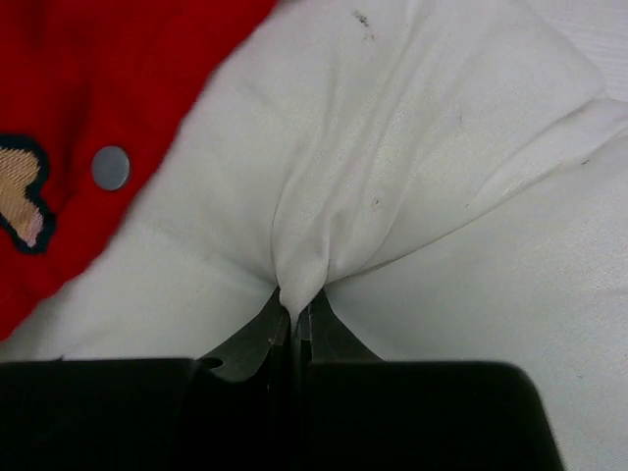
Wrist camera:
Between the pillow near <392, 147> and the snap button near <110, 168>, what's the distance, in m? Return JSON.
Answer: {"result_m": 0.109}
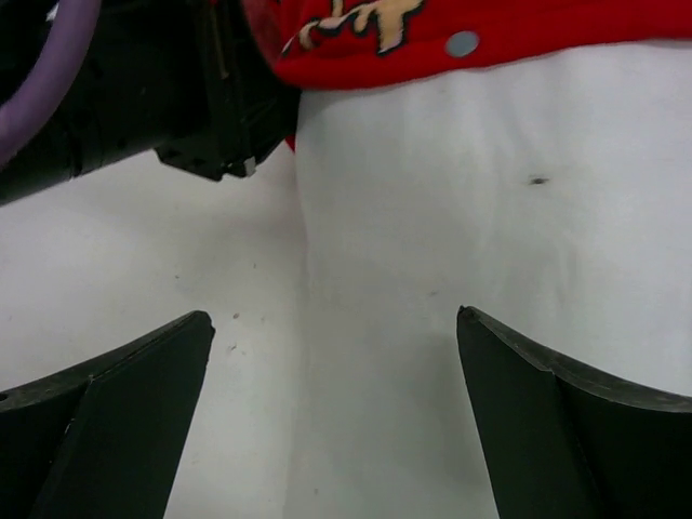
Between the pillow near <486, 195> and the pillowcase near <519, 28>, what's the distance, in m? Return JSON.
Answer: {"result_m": 0.072}
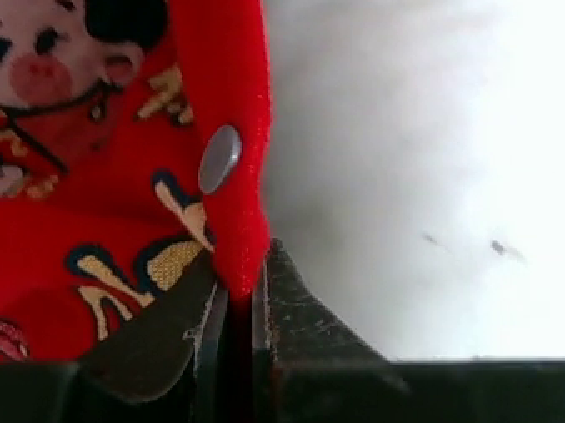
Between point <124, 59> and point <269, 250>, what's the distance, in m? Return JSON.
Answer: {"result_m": 0.223}
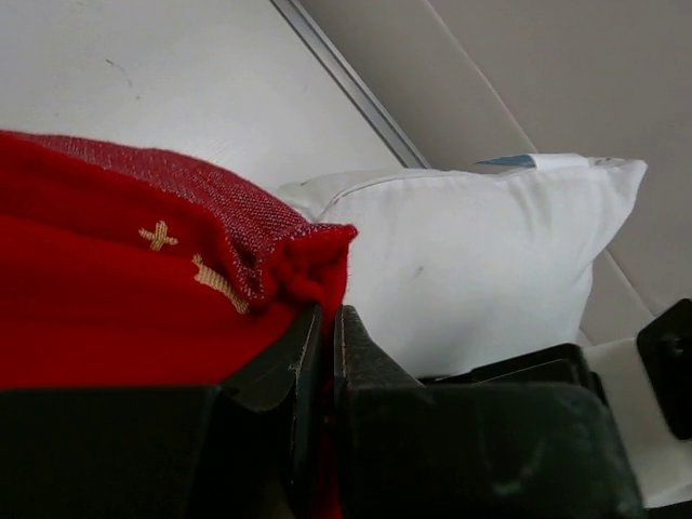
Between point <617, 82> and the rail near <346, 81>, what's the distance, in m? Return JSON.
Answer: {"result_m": 0.384}
